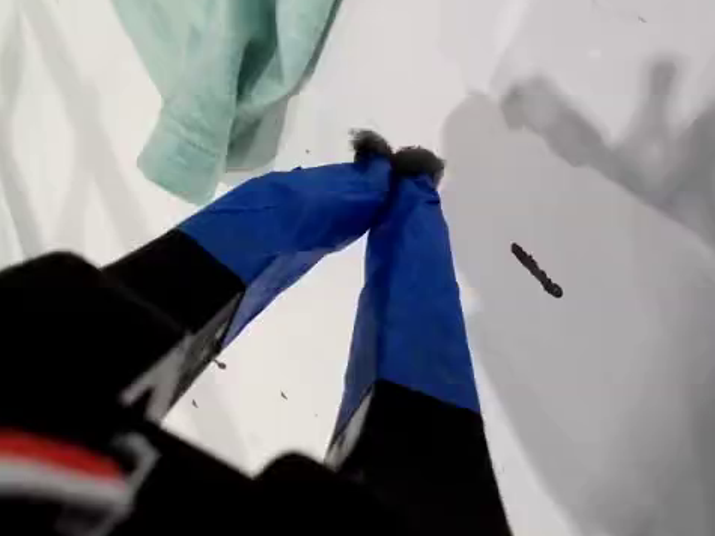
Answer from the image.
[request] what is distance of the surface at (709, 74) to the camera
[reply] That's 15.2 centimeters.
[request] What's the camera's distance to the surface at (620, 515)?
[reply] The camera is 18.4 centimeters from the surface at (620, 515).
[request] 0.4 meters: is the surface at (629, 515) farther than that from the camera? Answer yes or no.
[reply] no
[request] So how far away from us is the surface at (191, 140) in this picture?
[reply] About 27.6 centimeters.
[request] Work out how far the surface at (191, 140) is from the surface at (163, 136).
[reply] I get 1.3 centimeters.
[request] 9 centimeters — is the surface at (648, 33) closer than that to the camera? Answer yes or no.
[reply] no
